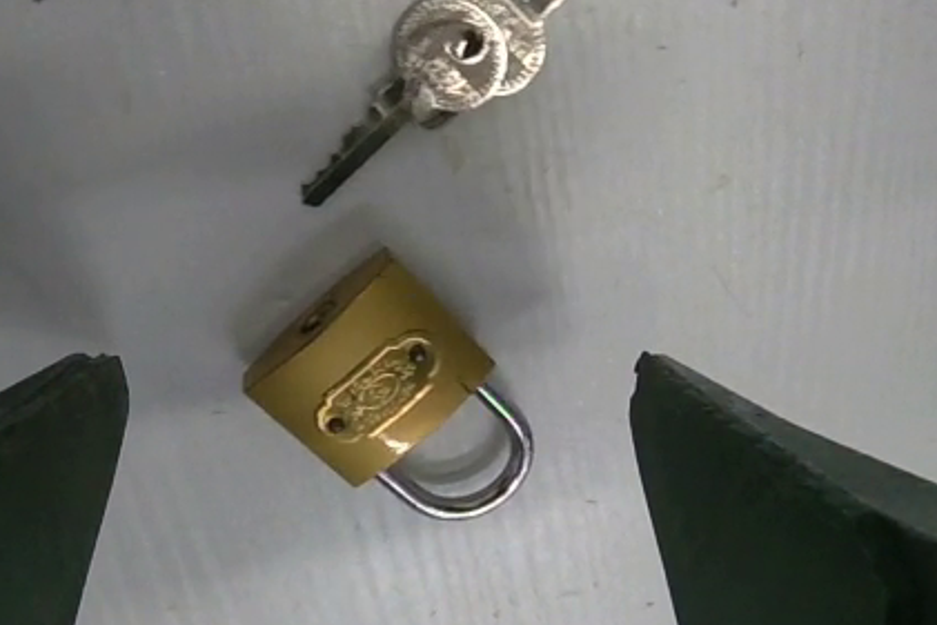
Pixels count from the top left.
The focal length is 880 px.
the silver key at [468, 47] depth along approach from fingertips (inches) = 1.7
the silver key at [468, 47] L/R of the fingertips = right
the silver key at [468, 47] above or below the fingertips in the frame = above
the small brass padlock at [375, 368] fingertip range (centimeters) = 0.8
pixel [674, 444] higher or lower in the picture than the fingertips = lower
